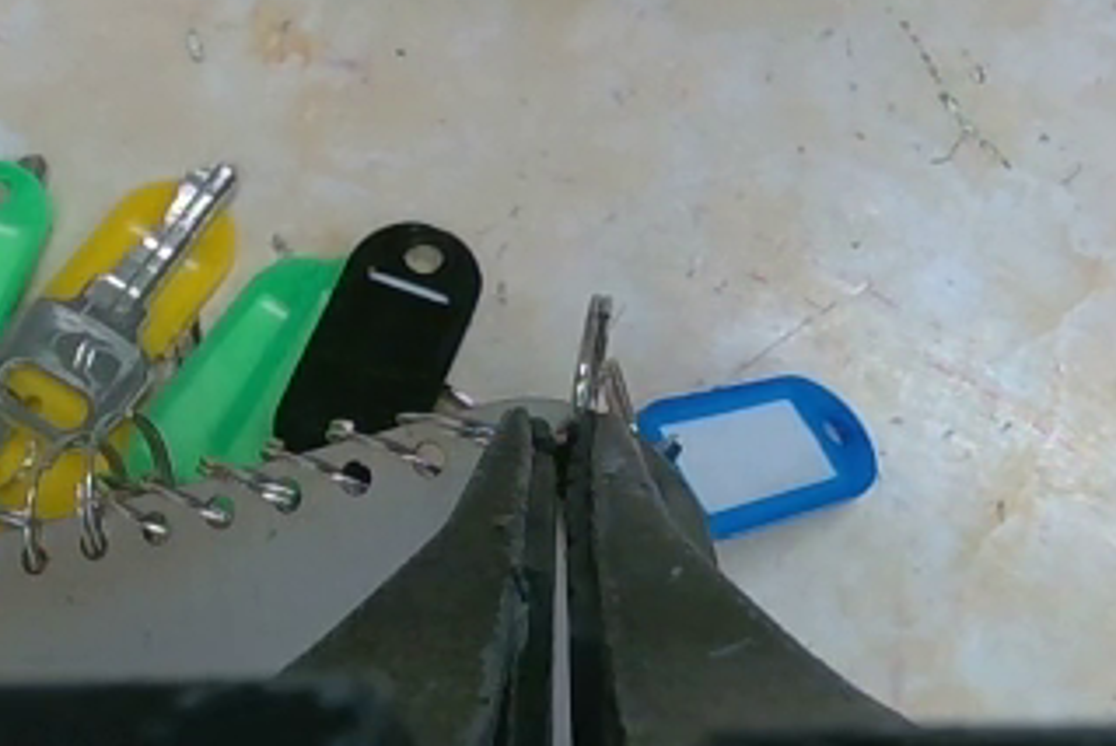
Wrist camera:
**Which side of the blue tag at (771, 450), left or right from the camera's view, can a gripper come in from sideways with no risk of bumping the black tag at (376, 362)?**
right

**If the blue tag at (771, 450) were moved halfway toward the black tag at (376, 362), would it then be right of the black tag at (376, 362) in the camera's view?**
yes

